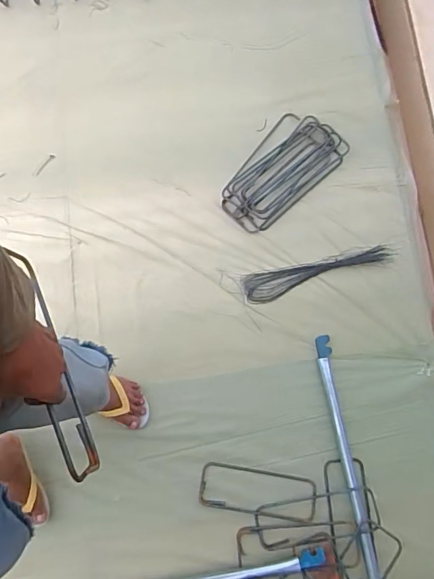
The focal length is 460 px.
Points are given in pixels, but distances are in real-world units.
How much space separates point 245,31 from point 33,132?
0.788m

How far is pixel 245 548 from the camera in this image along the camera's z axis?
1184 mm

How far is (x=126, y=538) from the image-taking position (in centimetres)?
119.6

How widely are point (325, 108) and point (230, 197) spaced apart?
1.420 feet

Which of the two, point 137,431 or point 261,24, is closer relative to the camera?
point 137,431

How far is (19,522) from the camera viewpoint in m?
0.811

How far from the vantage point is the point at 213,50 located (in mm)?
1532

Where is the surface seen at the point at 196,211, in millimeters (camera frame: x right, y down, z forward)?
(-60, -231, 1348)

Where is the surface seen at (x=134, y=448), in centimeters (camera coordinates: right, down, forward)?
(-21.8, 41.8, 120.7)

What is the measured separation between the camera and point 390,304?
1.303 metres

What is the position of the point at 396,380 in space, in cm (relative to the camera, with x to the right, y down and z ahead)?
(50.3, 25.6, 127.5)

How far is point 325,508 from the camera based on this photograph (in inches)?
46.65

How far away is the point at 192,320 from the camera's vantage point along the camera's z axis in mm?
1325

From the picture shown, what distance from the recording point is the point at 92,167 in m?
1.421

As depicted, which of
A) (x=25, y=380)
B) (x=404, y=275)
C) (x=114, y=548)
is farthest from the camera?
(x=404, y=275)

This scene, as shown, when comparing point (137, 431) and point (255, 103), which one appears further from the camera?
point (255, 103)

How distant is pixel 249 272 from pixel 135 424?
1.719 ft

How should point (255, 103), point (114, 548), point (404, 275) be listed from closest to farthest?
point (114, 548) → point (404, 275) → point (255, 103)

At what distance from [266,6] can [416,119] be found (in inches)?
25.71

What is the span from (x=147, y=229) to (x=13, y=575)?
3.257 feet

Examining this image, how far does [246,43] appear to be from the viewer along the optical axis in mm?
1536

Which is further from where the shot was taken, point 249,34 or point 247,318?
point 249,34

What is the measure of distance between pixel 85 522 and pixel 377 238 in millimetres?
1140
